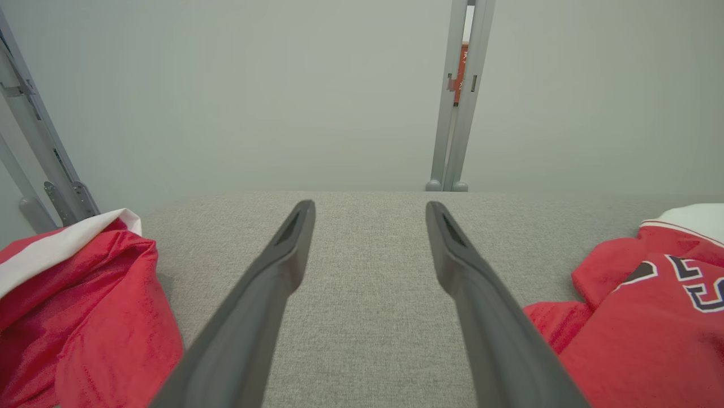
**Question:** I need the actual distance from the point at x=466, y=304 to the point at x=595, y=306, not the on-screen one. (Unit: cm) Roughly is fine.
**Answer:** 22 centimetres

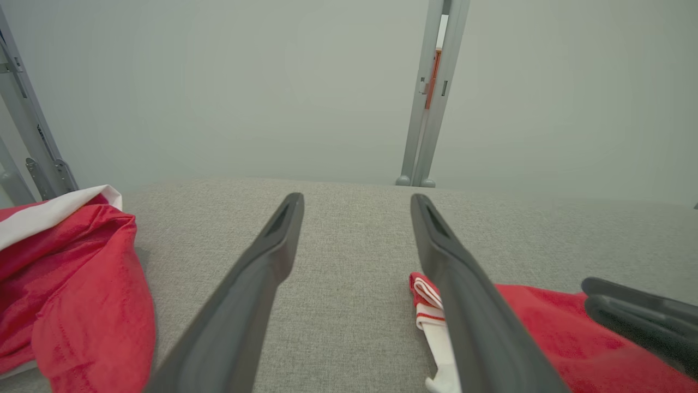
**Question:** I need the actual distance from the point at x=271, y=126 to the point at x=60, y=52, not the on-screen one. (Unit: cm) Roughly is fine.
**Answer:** 53 centimetres

